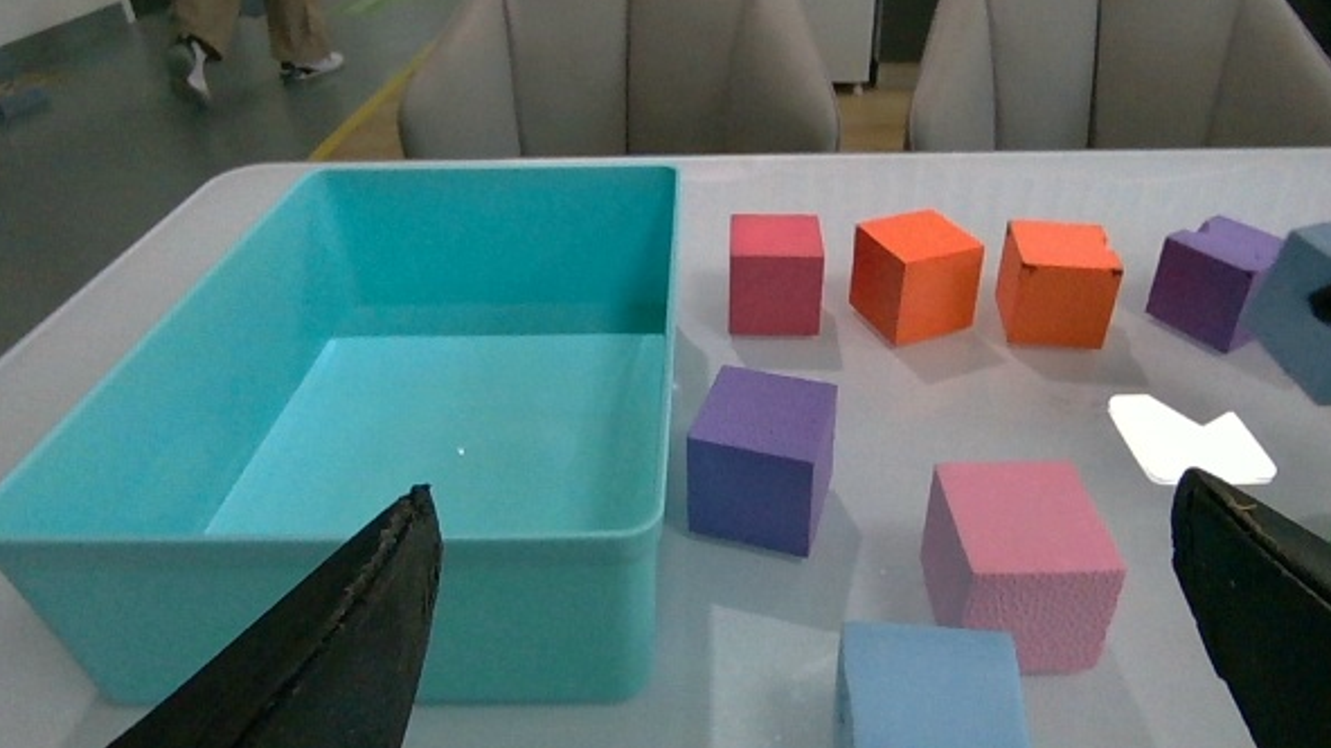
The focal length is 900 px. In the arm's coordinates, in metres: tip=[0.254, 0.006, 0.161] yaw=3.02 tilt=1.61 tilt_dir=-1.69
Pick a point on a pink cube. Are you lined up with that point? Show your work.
Pink cube: pixel (1023, 559)
Where the gripper would land if lowered vertically: below the picture
Gap right in the picture ≈ 0.121 m
Gap up in the picture ≈ 0.172 m
Picture right, in the arm's axes = (cos(yaw), sin(yaw)) = (cos(3.02), sin(3.02)) = (-0.993, 0.121)
Picture up, in the arm's axes = (-sin(yaw), cos(yaw)) = (-0.121, -0.993)
Move = gap right × picture right + gap up × picture up = 0.121 × (-0.993, 0.121) + 0.172 × (-0.121, -0.993) = (-0.141, -0.156) m
New position = tip + move = (0.254, 0.006) + (-0.141, -0.156) = (0.113, -0.150) m
Distance to move = √((-0.141)² + (-0.156)²) = 0.210 m
Lined up (within 0.02 m)? 0.210 ≥ 0.02, so no
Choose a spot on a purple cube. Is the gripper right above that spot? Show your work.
Purple cube: pixel (762, 433)
Where the gripper would land if lowered vertically: below the picture
Gap right in the picture ≈ 0.026 m
Gap up in the picture ≈ 0.246 m
Picture right, in the arm's axes = (cos(yaw), sin(yaw)) = (cos(3.02), sin(3.02)) = (-0.993, 0.121)
Picture up, in the arm's axes = (-sin(yaw), cos(yaw)) = (-0.121, -0.993)
Move = gap right × picture right + gap up × picture up = 0.026 × (-0.993, 0.121) + 0.246 × (-0.121, -0.993) = (-0.056, -0.241) m
New position = tip + move = (0.254, 0.006) + (-0.056, -0.241) = (0.198, -0.235) m
Distance to move = √((-0.056)² + (-0.241)²) = 0.247 m
Lined up (within 0.02 m)? 0.247 ≥ 0.02, so no
